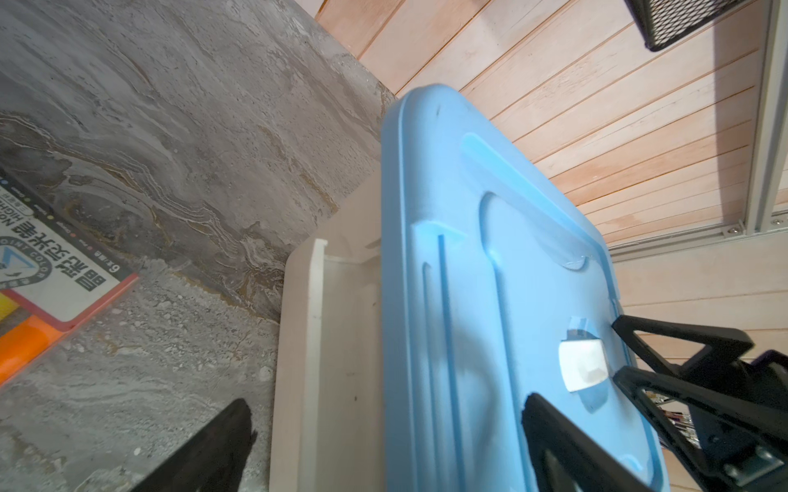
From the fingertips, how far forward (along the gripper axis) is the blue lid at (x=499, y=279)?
4.4 centimeters.

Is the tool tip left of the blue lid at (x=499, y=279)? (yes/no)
Yes.

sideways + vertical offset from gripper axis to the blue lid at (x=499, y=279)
Right by 5.2 centimeters and up by 2.3 centimeters.

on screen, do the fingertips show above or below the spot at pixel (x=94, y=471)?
Above.

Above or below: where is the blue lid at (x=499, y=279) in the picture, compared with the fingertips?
Above.

